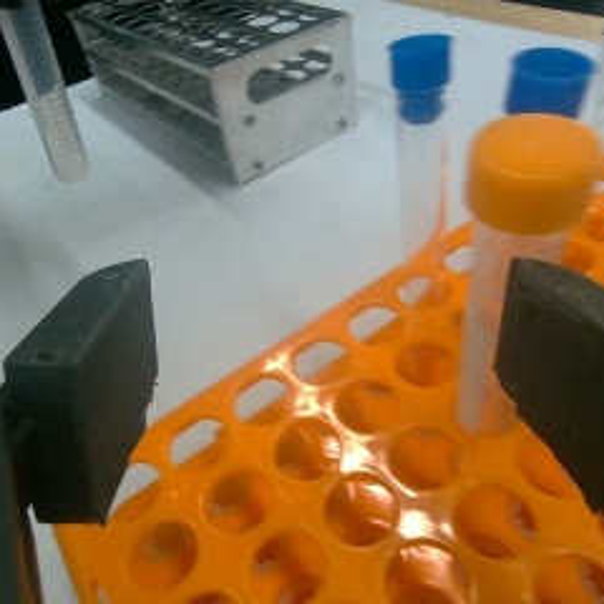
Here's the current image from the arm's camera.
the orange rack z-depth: 14.2 cm
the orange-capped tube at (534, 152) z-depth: 8.7 cm
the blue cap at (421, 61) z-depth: 13.8 cm
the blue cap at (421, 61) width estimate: 1.5 cm
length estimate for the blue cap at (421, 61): 2.1 cm
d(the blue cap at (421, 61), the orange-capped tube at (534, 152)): 6.3 cm
